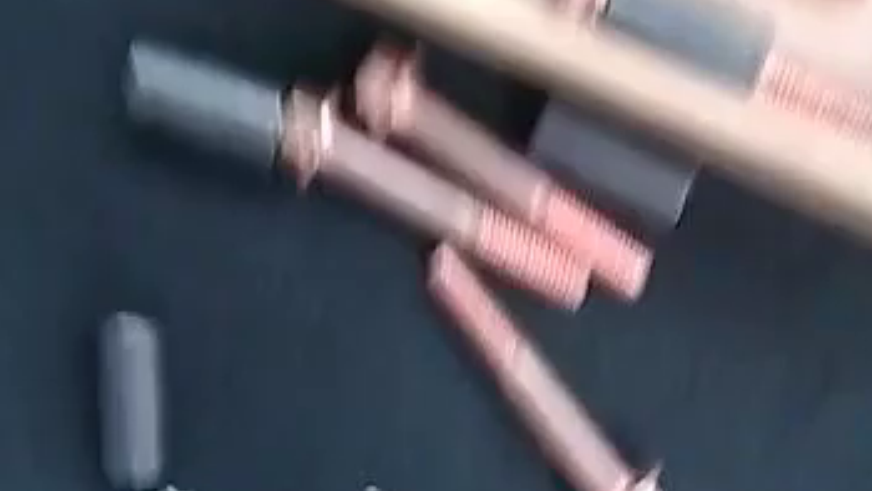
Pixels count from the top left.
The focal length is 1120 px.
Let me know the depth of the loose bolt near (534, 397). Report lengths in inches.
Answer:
About 10.0 inches.
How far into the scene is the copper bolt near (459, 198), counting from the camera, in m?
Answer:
About 0.246 metres.
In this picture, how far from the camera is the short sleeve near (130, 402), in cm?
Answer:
About 26.2 centimetres.
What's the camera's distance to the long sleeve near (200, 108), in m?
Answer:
About 0.244 metres.
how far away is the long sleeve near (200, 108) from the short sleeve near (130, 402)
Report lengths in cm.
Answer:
About 6.9 centimetres.
